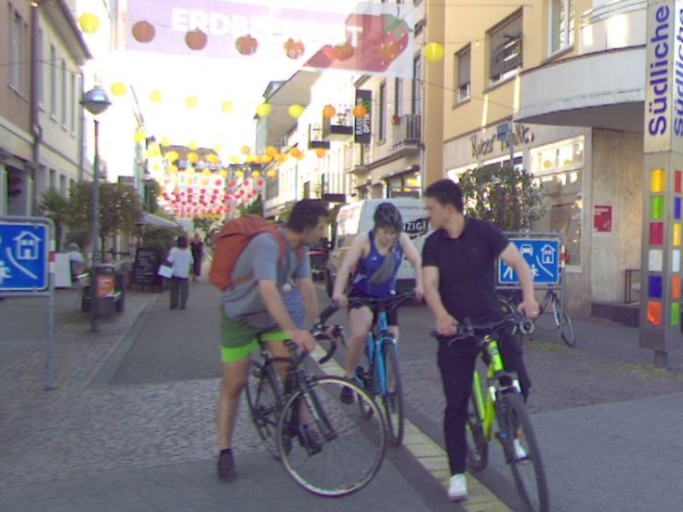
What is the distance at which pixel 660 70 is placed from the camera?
10194 millimetres

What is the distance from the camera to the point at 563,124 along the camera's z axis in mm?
18283

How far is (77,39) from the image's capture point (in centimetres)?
3507

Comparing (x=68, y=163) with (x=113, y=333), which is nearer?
(x=113, y=333)

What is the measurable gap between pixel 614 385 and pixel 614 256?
8594mm

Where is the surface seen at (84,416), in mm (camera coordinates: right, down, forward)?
(-1874, 1175, 7582)

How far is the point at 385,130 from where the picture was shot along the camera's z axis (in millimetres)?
36816

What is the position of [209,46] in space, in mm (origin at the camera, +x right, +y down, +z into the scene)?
(-2491, -4024, 19488)

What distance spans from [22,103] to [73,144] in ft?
38.5

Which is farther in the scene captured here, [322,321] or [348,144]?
[348,144]

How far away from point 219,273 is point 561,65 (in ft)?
35.5

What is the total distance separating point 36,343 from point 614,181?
33.1 feet

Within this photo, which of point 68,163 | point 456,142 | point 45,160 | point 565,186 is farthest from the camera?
point 68,163

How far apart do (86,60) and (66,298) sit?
2252 centimetres

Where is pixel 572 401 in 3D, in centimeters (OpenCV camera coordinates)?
(202, 123, 786)

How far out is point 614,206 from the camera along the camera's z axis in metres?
16.9

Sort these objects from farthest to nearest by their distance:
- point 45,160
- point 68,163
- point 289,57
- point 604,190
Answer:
point 68,163, point 45,160, point 289,57, point 604,190

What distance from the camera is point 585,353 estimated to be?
11301 millimetres

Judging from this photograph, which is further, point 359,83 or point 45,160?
point 359,83

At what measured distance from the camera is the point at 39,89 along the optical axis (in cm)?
2920

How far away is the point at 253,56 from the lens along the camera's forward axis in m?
19.6

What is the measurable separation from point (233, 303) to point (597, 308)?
481 inches

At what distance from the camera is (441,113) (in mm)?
29819
